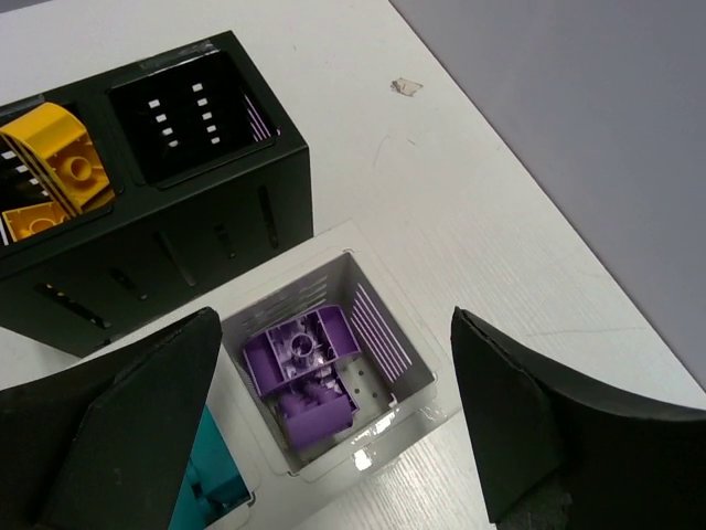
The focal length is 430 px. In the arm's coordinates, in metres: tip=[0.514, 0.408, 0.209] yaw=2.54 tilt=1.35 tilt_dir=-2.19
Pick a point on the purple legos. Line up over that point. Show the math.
Purple legos: at (303, 370)
Spot straight below the gripper: (325, 385)
Gap right in the picture ≈ -0.012 m
Gap up in the picture ≈ 0.005 m
Picture right, in the arm's axes = (cos(yaw), sin(yaw)) = (cos(2.54), sin(2.54)) = (-0.824, 0.566)
Picture up, in the arm's axes = (-sin(yaw), cos(yaw)) = (-0.566, -0.824)
Move = gap right * picture right + gap up * picture up = -0.012 * (-0.824, 0.566) + 0.005 * (-0.566, -0.824) = (0.007, -0.011) m
Target = tip + move = (0.514, 0.408) + (0.007, -0.011) = (0.521, 0.397) m
Distance to move = sqrt(0.007^2 + (-0.011)^2) = 0.013 m
Lined up already (within 0.02 m)? 0.013 < 0.02, so yes
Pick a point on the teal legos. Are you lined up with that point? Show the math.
Teal legos: at (204, 486)
Spot straight below the gripper: (325, 385)
Gap right in the picture ≈ -0.057 m
Gap up in the picture ≈ -0.053 m
Picture right, in the arm's axes = (cos(yaw), sin(yaw)) = (cos(2.54), sin(2.54)) = (-0.824, 0.566)
Picture up, in the arm's axes = (-sin(yaw), cos(yaw)) = (-0.566, -0.824)
Move = gap right * picture right + gap up * picture up = -0.057 * (-0.824, 0.566) + (-0.053) * (-0.566, -0.824) = (0.077, 0.011) m
Target = tip + move = (0.514, 0.408) + (0.077, 0.011) = (0.591, 0.419) m
Distance to move = sqrt(0.077^2 + 0.011^2) = 0.078 m
Lined up (within 0.02 m)? 0.078 >= 0.02, so no
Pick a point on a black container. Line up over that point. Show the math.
Black container: at (211, 236)
Spot straight below the gripper: (325, 385)
Gap right in the picture ≈ -0.073 m
Gap up in the picture ≈ 0.083 m
Picture right, in the arm's axes = (cos(yaw), sin(yaw)) = (cos(2.54), sin(2.54)) = (-0.824, 0.566)
Picture up, in the arm's axes = (-sin(yaw), cos(yaw)) = (-0.566, -0.824)
Move = gap right * picture right + gap up * picture up = -0.073 * (-0.824, 0.566) + 0.083 * (-0.566, -0.824) = (0.013, -0.110) m
Target = tip + move = (0.514, 0.408) + (0.013, -0.110) = (0.527, 0.298) m
Distance to move = sqrt(0.013^2 + (-0.110)^2) = 0.111 m
Lined up already (within 0.02 m)? 0.111 >= 0.02, so no
